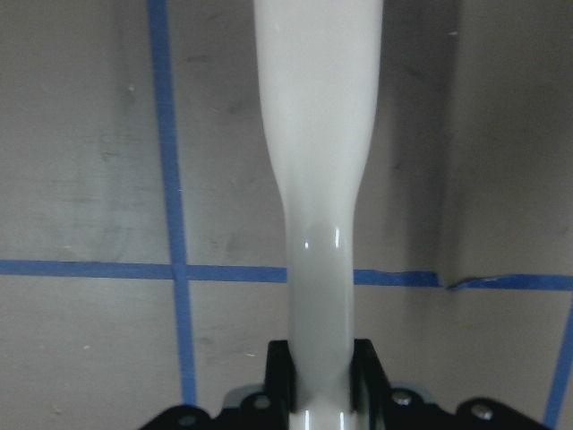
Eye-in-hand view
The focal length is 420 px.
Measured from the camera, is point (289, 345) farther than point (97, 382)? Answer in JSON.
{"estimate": false}

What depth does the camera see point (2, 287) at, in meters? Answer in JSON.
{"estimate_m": 0.256}

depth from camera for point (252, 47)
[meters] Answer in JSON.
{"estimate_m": 0.210}

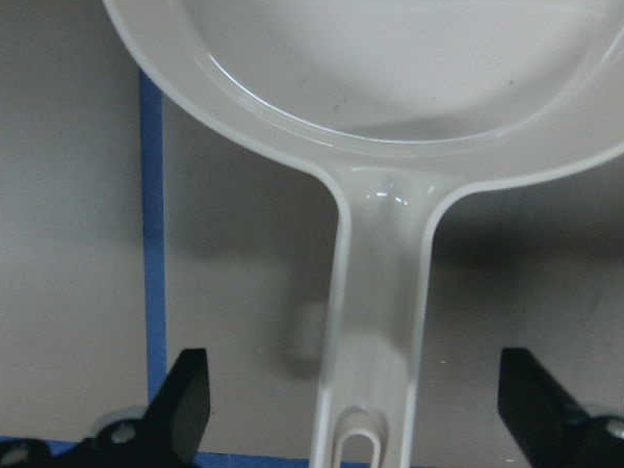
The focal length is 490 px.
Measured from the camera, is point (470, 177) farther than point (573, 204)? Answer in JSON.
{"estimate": false}

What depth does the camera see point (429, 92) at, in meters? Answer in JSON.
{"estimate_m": 0.205}

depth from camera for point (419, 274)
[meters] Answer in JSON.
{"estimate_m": 0.162}

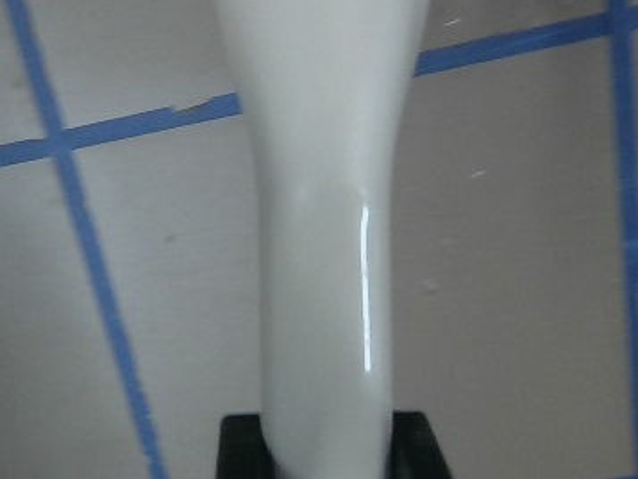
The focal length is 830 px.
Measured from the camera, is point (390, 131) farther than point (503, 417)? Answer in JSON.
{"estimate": false}

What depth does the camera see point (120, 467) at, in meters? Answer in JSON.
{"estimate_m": 0.438}

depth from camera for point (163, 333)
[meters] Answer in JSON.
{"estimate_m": 0.405}

